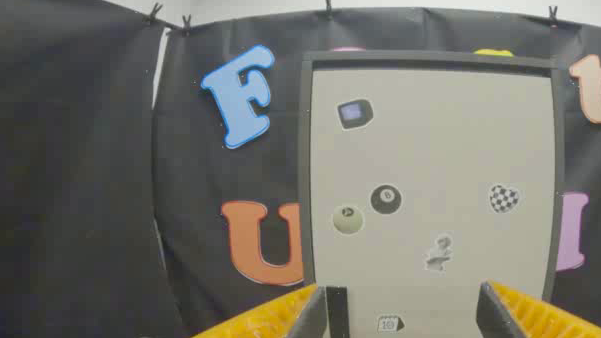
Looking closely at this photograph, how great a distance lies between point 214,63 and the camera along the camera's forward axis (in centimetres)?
104.7

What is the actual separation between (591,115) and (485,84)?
0.720 m

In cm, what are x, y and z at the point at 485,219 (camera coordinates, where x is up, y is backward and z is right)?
(-8.0, -36.9, 23.9)

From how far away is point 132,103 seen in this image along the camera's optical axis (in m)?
0.961

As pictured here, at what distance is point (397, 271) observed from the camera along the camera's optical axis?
0.400m

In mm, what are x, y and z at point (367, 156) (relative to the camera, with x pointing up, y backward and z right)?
(19, -411, 86)

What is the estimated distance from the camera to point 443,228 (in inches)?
15.12

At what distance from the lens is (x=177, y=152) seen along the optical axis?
1.038 m

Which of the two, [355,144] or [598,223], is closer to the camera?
[355,144]

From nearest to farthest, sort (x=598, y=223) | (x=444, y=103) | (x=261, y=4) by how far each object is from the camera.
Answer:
1. (x=444, y=103)
2. (x=598, y=223)
3. (x=261, y=4)

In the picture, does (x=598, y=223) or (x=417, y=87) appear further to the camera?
(x=598, y=223)

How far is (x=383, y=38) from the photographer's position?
0.904 m

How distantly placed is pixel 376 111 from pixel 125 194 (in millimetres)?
870

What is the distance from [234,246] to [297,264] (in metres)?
0.212

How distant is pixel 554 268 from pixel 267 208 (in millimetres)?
786

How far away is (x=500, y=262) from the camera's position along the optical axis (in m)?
0.361

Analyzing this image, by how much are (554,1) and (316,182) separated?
126.5 centimetres

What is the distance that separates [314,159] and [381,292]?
22.9 centimetres

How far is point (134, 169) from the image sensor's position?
37.95 inches

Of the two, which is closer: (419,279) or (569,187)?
(419,279)

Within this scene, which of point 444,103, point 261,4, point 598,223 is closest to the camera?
point 444,103

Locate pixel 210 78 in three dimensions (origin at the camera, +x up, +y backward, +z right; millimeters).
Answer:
(345, -1044, -327)

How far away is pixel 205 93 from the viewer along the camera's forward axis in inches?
41.47
